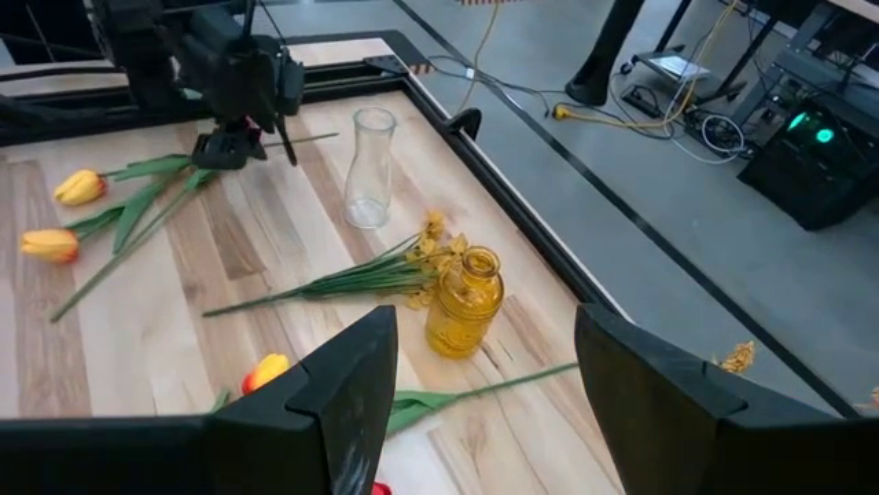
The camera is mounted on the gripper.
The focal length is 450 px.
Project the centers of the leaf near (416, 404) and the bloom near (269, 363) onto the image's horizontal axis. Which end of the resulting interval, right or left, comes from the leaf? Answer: right
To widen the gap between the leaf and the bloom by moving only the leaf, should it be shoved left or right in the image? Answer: right
